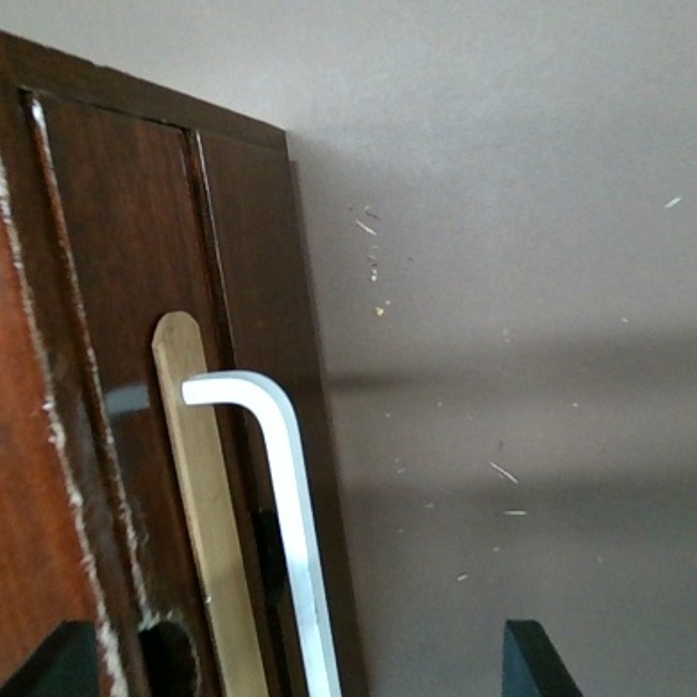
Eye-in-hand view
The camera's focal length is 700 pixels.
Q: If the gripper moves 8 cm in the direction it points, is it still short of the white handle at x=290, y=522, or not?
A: No
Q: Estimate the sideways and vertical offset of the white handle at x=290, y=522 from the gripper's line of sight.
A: 0.5 cm to the left / 1.7 cm up
